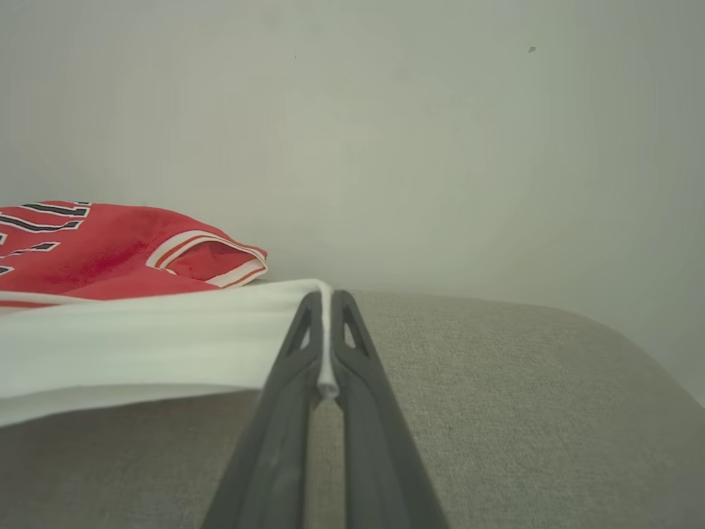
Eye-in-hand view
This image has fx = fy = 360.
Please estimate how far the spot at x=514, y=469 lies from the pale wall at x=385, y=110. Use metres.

0.336 m

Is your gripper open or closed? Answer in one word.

Closed

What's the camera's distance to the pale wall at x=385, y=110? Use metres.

0.379 m

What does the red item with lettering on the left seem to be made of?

Fabric

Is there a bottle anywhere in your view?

No, there is no bottle in view.

